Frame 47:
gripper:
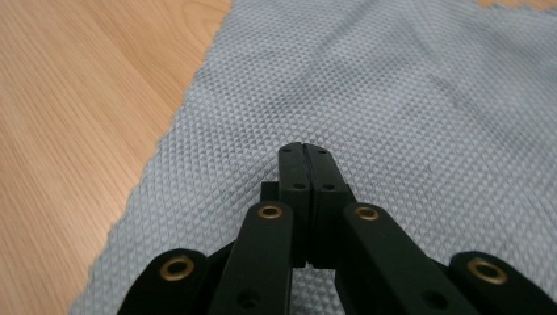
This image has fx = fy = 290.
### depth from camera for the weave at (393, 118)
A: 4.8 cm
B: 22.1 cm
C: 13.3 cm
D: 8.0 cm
C: 13.3 cm

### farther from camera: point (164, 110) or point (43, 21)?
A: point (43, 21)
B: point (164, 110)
A: point (43, 21)

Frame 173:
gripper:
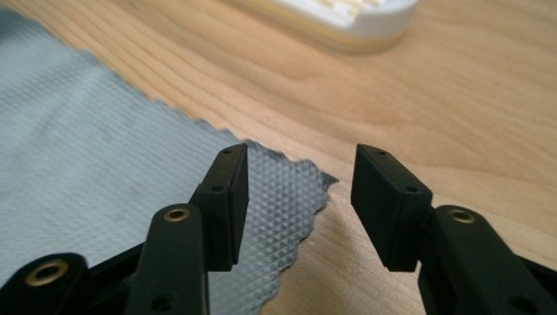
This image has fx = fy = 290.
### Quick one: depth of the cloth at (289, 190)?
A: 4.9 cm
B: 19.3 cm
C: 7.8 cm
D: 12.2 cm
D: 12.2 cm

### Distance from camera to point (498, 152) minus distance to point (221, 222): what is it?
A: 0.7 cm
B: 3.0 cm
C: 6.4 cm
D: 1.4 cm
C: 6.4 cm

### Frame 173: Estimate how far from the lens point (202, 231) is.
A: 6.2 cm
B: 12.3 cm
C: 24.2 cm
A: 6.2 cm

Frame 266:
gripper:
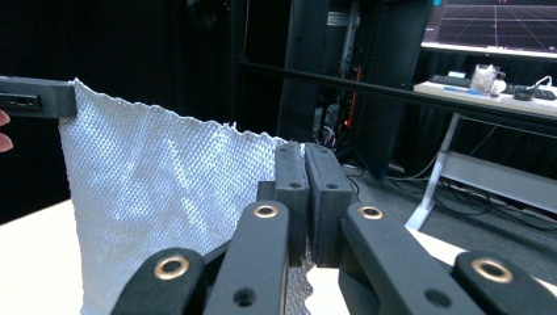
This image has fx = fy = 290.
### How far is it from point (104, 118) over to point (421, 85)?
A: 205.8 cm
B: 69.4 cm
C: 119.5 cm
C: 119.5 cm

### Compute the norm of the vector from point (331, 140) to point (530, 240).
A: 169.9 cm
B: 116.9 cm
B: 116.9 cm

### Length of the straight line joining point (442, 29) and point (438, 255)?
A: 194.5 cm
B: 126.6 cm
B: 126.6 cm

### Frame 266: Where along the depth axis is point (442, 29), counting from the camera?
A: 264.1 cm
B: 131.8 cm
B: 131.8 cm

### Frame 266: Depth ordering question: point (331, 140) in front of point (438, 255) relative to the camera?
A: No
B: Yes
A: No

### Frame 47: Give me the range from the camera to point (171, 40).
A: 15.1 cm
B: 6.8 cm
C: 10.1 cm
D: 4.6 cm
A: 15.1 cm

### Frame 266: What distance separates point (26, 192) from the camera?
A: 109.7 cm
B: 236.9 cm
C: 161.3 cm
A: 109.7 cm

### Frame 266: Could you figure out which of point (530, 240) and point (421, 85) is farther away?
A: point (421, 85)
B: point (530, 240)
B: point (530, 240)

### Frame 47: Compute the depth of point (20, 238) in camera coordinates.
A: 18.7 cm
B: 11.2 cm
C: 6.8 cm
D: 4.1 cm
B: 11.2 cm

